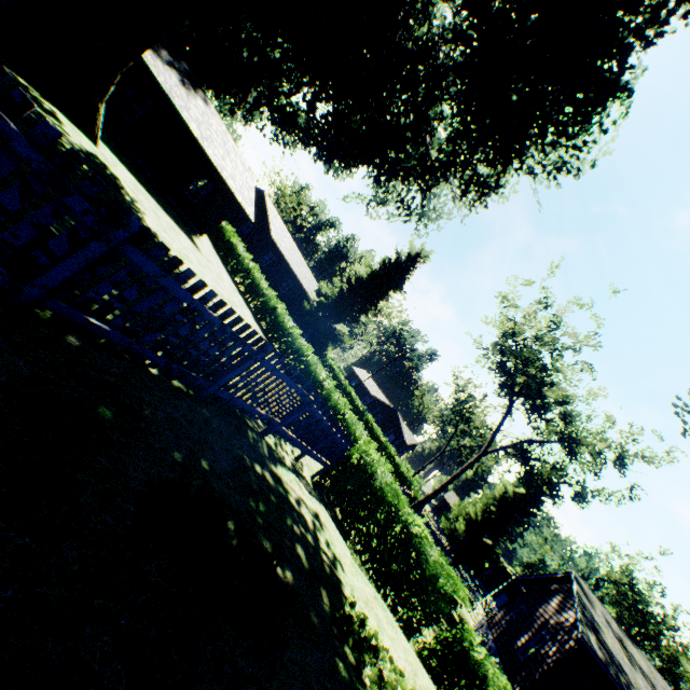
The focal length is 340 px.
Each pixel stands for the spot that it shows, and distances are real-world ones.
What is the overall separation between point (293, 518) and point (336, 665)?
2.11 m

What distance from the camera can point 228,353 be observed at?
470 centimetres

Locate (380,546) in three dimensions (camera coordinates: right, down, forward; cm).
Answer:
(100, 572, 981)

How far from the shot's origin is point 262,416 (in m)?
6.45

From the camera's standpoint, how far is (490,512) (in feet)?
121

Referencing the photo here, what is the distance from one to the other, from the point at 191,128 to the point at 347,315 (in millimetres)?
25871

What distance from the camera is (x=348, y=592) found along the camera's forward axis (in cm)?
477

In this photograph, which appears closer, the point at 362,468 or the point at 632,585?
the point at 362,468

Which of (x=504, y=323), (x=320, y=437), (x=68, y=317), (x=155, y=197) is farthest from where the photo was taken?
(x=504, y=323)

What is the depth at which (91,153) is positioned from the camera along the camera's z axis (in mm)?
12164

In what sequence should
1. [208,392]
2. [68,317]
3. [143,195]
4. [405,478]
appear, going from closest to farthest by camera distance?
[68,317]
[208,392]
[143,195]
[405,478]

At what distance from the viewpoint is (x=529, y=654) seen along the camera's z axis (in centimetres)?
1498

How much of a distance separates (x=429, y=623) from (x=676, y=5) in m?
20.4

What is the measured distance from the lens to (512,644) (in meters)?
16.9

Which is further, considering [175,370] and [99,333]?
[175,370]

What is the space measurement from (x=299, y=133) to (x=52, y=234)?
66.7ft

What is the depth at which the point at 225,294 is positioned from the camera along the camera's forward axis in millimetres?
18547

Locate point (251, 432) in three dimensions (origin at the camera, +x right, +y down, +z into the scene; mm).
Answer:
(-1641, 1546, 6070)

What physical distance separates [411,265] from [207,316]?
41429 mm

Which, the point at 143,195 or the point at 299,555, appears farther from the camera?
the point at 143,195

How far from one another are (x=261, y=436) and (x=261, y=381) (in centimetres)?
158

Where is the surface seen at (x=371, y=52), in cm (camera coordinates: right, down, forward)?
(124, -1372, 1617)

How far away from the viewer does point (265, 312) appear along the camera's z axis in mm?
23781
